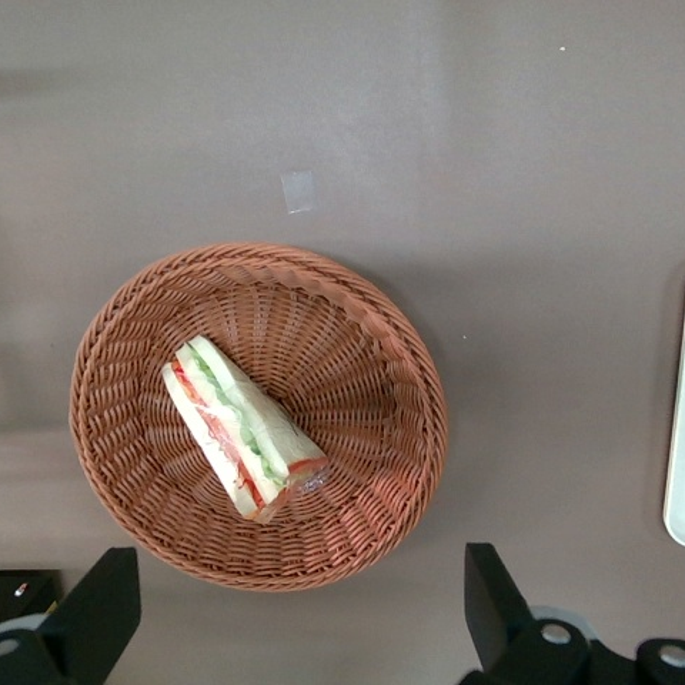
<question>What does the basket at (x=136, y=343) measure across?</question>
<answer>29.6 centimetres</answer>
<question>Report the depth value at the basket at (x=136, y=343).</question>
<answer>45.0 centimetres</answer>
